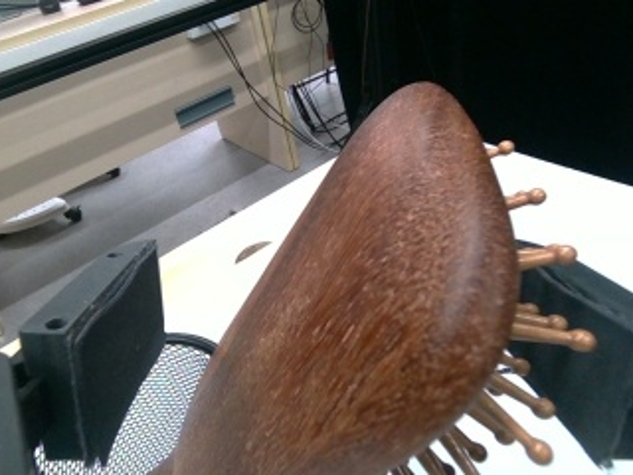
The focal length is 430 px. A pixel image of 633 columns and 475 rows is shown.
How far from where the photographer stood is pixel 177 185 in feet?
5.860

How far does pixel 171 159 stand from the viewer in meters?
1.985

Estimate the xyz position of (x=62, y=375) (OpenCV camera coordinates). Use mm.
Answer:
(-40, 21, 64)

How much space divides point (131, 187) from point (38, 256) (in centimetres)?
47.9

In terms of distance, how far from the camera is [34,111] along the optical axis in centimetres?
107.4

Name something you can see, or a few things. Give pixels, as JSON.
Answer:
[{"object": "brown wooden hairbrush", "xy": [378, 297]}]

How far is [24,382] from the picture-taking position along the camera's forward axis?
6.4cm

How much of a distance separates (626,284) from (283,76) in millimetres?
1388

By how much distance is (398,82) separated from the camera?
135.9 cm

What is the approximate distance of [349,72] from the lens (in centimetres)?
131.3

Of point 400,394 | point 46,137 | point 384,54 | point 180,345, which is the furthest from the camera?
point 384,54

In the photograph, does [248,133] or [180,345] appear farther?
[248,133]

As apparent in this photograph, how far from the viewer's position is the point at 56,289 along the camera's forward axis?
137.8 centimetres

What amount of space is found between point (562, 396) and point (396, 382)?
5.2cm

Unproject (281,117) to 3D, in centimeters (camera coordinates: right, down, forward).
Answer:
(-12.9, -43.8, 156.5)

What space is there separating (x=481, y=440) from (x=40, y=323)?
230 millimetres

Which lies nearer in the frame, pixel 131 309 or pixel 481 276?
pixel 481 276

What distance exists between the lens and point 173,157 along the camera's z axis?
6.574 ft
